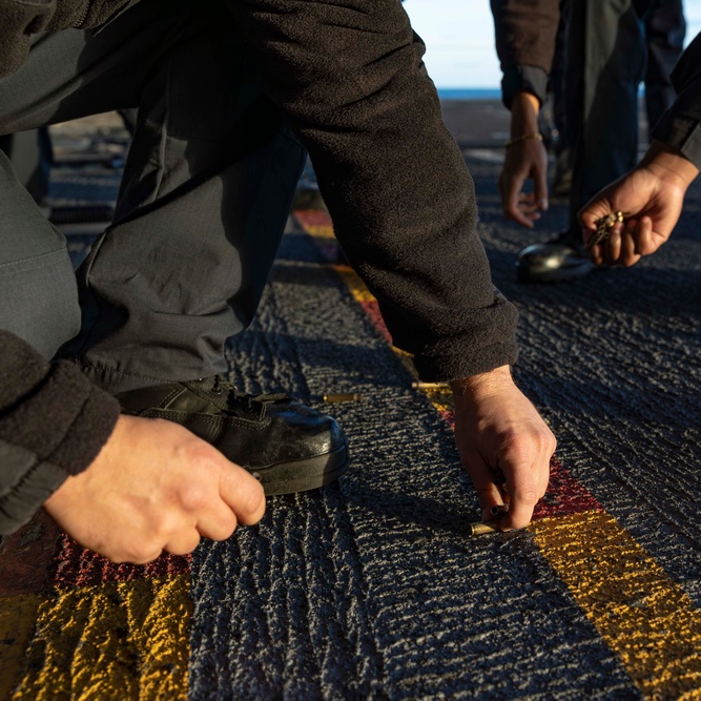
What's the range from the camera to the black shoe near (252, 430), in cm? about 117.5 cm
